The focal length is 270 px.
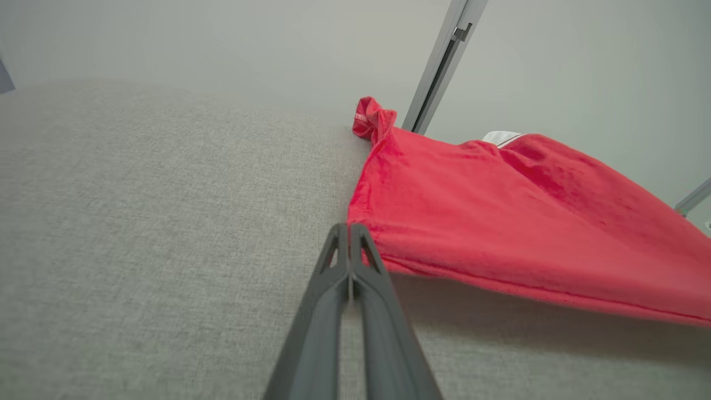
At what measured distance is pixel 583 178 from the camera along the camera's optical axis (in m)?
0.280

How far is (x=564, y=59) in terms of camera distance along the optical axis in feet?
1.979

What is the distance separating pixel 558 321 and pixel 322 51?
0.630 meters

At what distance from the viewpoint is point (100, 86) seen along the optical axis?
0.299 metres

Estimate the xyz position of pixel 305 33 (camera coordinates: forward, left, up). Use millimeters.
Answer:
(570, 106, 377)

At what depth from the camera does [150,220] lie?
166 millimetres

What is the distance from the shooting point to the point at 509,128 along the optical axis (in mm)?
714

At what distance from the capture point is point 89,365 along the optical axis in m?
0.108

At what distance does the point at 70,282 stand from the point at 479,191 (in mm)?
301

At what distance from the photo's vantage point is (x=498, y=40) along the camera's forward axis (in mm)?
581

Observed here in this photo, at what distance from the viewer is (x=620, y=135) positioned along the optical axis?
0.726 m

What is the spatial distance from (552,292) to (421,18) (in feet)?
1.993

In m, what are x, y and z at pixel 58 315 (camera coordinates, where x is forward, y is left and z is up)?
(0.117, 0.137, -0.048)

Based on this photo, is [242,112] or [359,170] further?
[242,112]

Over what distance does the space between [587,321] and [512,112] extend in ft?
2.108

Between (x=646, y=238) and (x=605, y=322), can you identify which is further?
(x=646, y=238)

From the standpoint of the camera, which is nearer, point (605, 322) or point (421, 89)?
point (605, 322)

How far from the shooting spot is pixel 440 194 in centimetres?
24.1

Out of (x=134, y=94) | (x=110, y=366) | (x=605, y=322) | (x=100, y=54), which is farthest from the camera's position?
(x=100, y=54)

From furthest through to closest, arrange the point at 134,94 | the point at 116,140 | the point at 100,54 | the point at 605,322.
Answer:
the point at 100,54 → the point at 134,94 → the point at 116,140 → the point at 605,322

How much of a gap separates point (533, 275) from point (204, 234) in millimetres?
194

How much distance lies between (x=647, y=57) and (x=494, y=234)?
2.596ft

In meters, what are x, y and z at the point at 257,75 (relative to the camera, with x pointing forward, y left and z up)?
(0.624, 0.226, 0.313)
